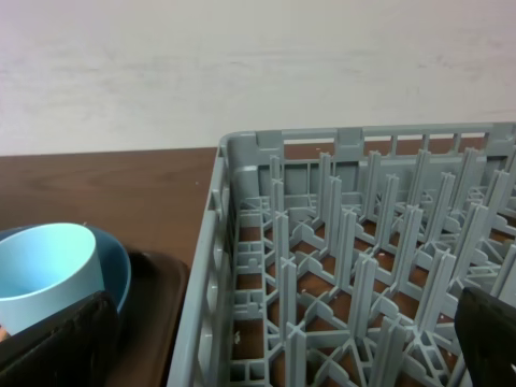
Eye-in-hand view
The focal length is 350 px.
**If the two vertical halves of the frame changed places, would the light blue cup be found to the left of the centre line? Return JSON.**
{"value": "no"}

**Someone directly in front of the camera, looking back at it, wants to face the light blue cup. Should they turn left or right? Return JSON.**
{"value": "right"}

